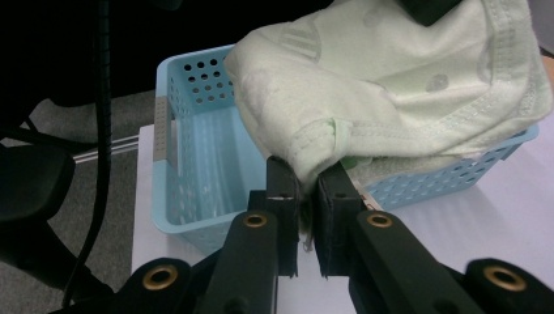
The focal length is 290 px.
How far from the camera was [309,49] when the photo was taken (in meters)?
0.12

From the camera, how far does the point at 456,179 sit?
0.25 m

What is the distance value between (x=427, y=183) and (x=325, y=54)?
6.76 inches

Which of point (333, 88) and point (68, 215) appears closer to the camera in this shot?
point (333, 88)

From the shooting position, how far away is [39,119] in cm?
142.4

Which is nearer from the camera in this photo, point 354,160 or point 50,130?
point 354,160

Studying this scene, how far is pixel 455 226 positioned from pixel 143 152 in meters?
0.34

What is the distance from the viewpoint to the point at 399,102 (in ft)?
0.37

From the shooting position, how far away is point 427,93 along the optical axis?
11.1 centimetres

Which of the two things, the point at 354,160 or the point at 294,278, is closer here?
the point at 354,160

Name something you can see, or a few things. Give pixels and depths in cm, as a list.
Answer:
- basket (196, 177): 30.3 cm

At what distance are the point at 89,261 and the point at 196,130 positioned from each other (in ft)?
2.91

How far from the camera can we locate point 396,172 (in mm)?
106

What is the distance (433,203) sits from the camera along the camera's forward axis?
0.27 metres

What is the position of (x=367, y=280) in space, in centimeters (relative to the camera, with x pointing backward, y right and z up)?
(-6.3, 2.0, -2.8)

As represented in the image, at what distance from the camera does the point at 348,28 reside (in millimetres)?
115

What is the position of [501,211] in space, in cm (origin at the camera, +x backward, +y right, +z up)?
(-26.0, 20.8, -5.0)

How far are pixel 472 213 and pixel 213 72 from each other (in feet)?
1.00
